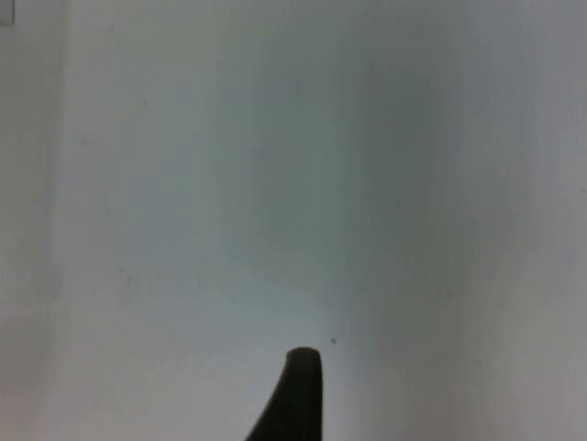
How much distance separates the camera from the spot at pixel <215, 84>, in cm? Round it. Approx. 30 centimeters
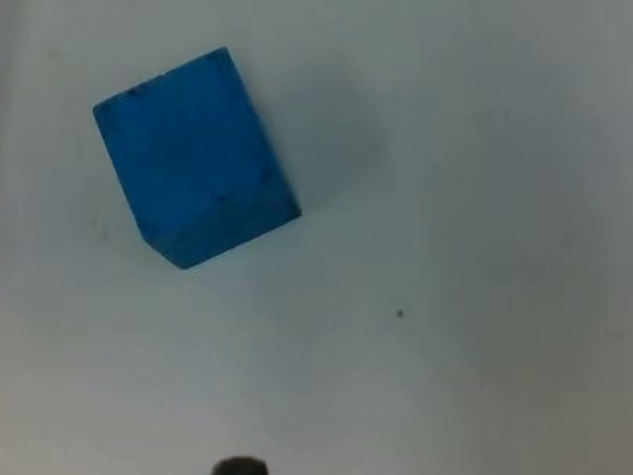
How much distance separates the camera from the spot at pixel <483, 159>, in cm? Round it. Approx. 35 centimeters
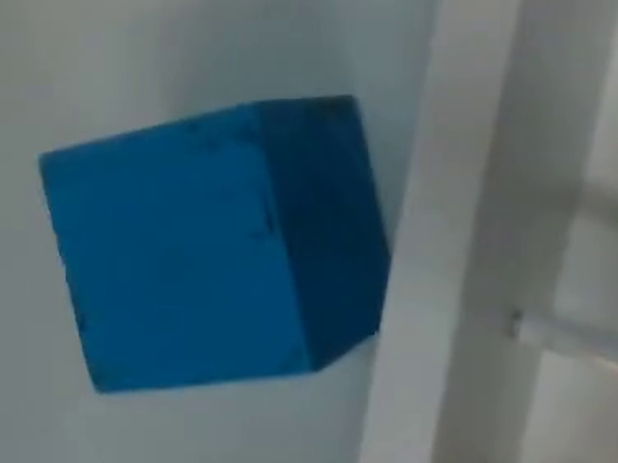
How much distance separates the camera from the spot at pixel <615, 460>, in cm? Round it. Approx. 21 centimeters
